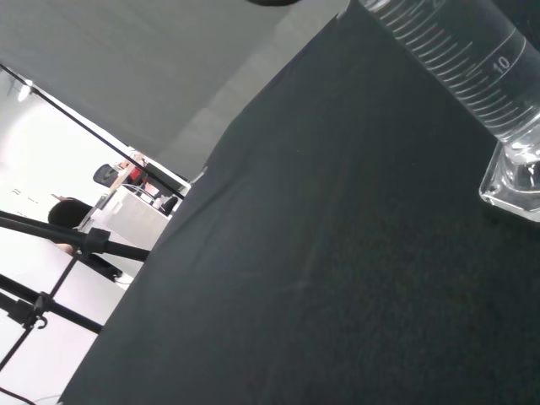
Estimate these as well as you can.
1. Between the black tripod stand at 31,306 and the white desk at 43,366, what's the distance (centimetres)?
Roughly 147.2 cm in a straight line.
